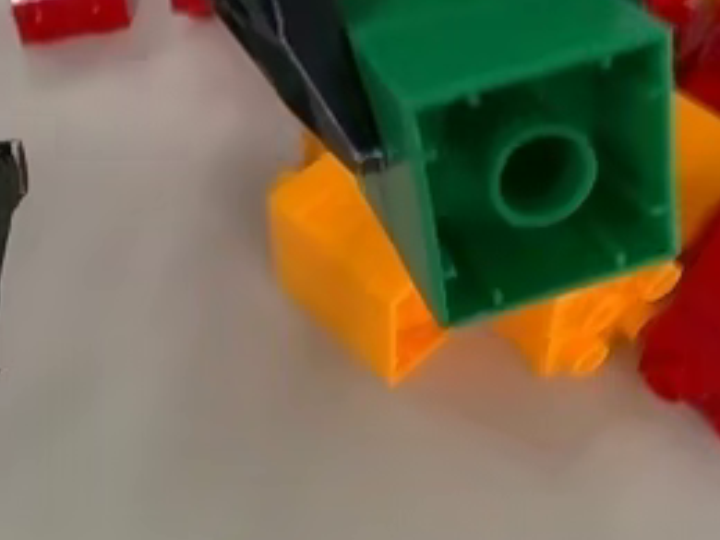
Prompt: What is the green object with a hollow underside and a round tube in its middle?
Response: It is a plastic toy building block.

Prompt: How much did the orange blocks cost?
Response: Can't tell from the photo.

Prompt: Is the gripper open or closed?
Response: The gripper is open, with its two dark fingers spread well apart.

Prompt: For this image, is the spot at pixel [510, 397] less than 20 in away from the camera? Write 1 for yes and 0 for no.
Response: 1

